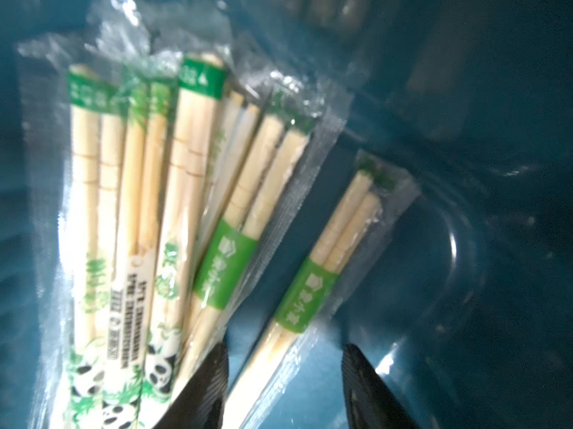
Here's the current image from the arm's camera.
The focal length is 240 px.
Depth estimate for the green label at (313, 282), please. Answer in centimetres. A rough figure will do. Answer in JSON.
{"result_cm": 8}

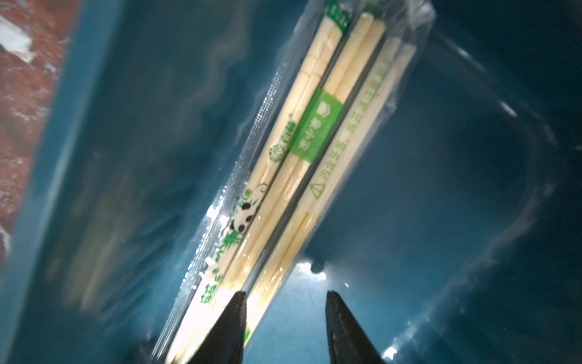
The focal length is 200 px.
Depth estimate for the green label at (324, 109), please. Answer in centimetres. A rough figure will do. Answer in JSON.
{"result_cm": 8}

